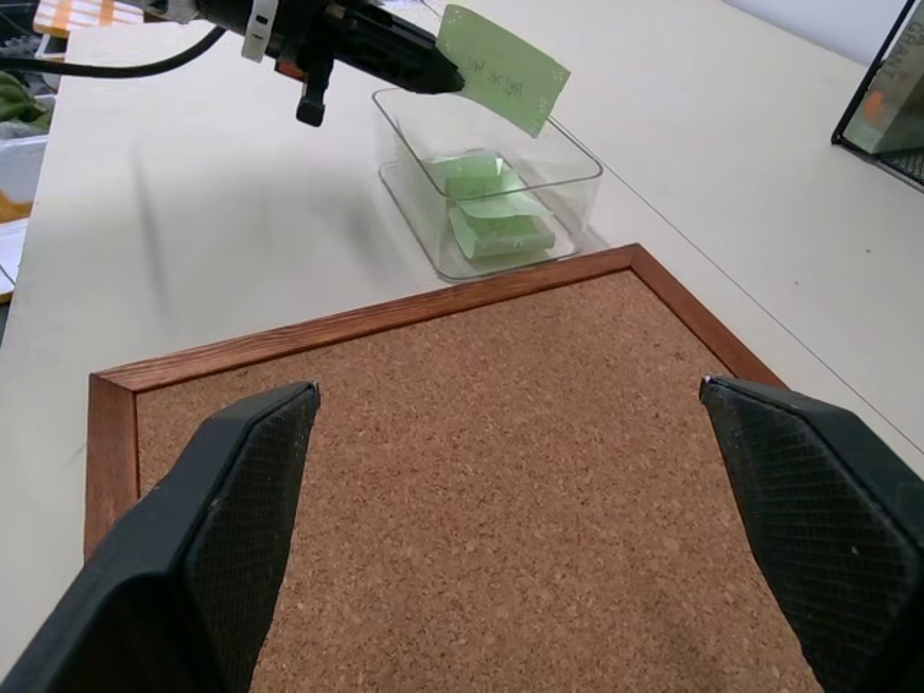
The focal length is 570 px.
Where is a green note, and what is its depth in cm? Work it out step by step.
Pixel: (511, 78)
Edges: (439, 37), (553, 102)
Apparent span = √((553 − 439)² + (102 − 37)²) = 131 px
True span ≈ 6.9 cm
Depth = focal length × true span ÷ apparent span = 570 × 6.9 ÷ 131 = 30.0 cm
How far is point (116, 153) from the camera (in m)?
0.399
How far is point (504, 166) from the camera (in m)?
0.379
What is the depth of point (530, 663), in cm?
17.6
